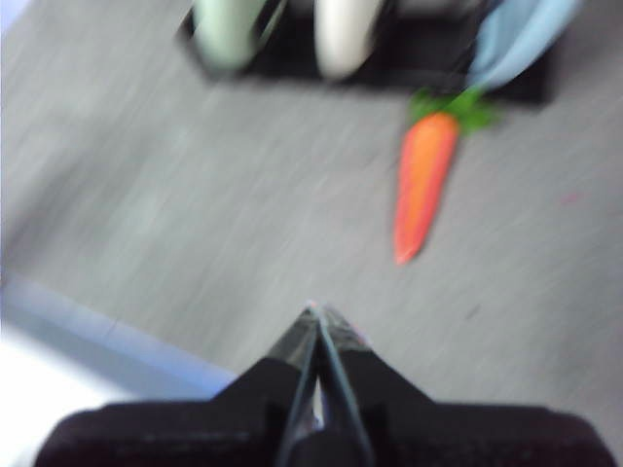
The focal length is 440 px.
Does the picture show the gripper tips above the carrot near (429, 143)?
No.

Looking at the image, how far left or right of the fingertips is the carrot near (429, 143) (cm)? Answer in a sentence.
To line the gripper up with the carrot near (429, 143), it needs to move 10.0 cm to the right.

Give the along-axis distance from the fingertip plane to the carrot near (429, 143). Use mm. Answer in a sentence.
Looking down the gripper's axis, the fingertips are behind the carrot near (429, 143) by 283 mm.

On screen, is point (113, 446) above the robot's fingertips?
No.

